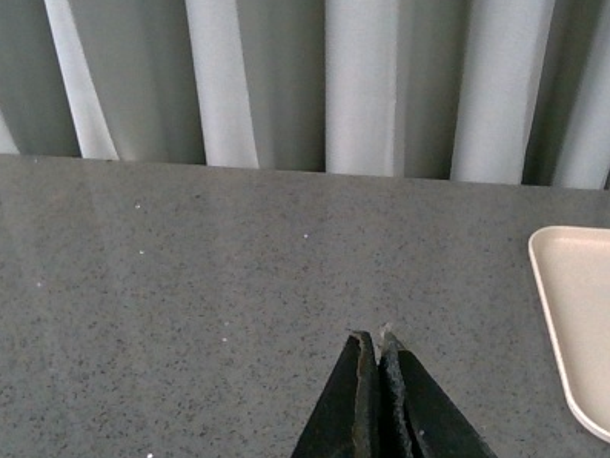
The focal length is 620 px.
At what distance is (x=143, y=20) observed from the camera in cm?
60.1

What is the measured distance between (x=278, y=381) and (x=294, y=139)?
33.0cm

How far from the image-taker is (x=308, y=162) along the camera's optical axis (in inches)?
27.07

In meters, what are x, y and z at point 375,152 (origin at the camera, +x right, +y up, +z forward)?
(0.073, 0.078, 0.629)

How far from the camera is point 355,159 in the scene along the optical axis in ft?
2.100

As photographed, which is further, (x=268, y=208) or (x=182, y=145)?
(x=182, y=145)

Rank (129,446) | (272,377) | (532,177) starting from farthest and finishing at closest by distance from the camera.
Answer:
(532,177), (272,377), (129,446)

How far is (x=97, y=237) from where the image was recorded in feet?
1.816

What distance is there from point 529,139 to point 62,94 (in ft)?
1.655

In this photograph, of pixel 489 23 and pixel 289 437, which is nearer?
pixel 289 437

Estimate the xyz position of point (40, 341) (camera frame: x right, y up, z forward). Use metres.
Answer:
(-0.190, -0.081, 0.443)

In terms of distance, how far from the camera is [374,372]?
0.285ft

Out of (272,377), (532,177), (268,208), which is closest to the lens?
(272,377)

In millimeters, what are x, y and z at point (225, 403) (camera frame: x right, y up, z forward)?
(-51, -111, 393)

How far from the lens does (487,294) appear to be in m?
0.479

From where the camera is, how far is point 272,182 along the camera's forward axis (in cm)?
63.8

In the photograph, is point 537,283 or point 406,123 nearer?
point 537,283

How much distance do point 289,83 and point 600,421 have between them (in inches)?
16.46

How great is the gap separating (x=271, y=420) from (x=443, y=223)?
0.267 metres

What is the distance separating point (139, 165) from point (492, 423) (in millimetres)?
458

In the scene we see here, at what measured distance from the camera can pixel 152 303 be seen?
47.6cm

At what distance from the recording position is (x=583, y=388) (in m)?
0.397

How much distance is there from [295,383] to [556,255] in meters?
0.261
